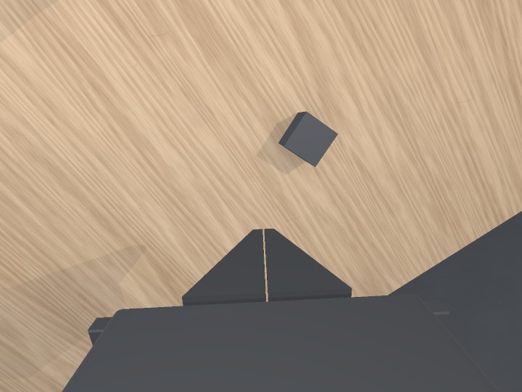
Seen from the camera, the cube seen at [308, 138] lies at a depth of 10.5 inches.
From the viewpoint of this photo, the surface at [229, 177] is 12.2 inches away.
Behind the surface at [71, 13], at a greater camera distance, sits the surface at [16, 254], by 2.3 inches.
The surface at [361, 208] has a depth from the camera of 13.2 inches.
